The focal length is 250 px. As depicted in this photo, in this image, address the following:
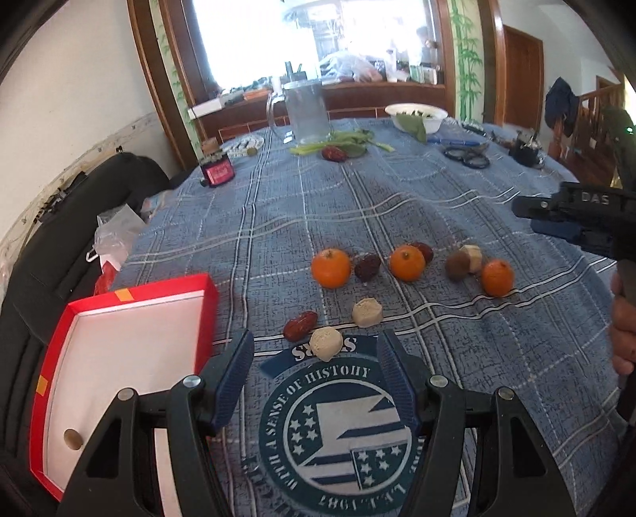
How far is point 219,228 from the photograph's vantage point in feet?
1.050

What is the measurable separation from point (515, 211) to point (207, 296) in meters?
0.287

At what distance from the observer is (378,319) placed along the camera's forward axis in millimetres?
185

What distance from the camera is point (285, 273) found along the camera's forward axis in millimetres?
243

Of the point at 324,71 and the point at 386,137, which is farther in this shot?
the point at 324,71

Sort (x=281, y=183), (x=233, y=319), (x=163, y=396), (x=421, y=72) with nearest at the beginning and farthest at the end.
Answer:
1. (x=163, y=396)
2. (x=233, y=319)
3. (x=281, y=183)
4. (x=421, y=72)

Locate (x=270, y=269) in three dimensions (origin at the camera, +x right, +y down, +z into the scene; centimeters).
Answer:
(-4.6, 0.0, 24.8)

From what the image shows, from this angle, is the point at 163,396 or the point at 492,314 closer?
the point at 163,396

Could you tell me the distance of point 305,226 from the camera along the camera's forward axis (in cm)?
28.2

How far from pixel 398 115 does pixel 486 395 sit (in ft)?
1.793

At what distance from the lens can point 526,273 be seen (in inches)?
7.31

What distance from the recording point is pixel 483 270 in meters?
0.185

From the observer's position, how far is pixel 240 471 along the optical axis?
0.119 metres

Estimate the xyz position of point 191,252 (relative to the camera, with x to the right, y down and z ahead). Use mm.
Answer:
(-163, -22, 295)

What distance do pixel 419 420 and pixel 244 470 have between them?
0.441ft

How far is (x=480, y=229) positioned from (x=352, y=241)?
0.160m

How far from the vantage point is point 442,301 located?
190 millimetres
